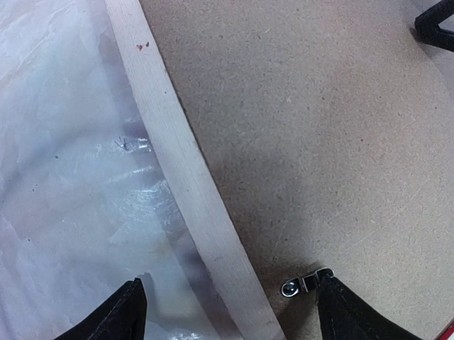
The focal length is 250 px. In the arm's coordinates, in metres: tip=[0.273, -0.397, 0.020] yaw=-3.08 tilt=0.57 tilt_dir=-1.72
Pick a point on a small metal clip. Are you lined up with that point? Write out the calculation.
Small metal clip: pixel (301, 285)
Where the gripper would land: (230, 294)
Gap right in the image ≈ 0.032 m
Gap up in the image ≈ 0.000 m
Image right, in the arm's axes = (cos(yaw), sin(yaw)) = (cos(-3.08), sin(-3.08)) = (-0.998, -0.062)
Image up, in the arm's axes = (-sin(yaw), cos(yaw)) = (0.062, -0.998)
Move = gap right × image right + gap up × image up = 0.032 × (-0.998, -0.062) + 0.000 × (0.062, -0.998) = (-0.032, -0.002) m
New position = tip + move = (0.273, -0.397) + (-0.032, -0.002) = (0.241, -0.399) m
Length of the move = √((-0.032)² + (-0.002)²) = 0.032 m
Lined up (within 0.02 m)? 0.032 ≥ 0.02, so no
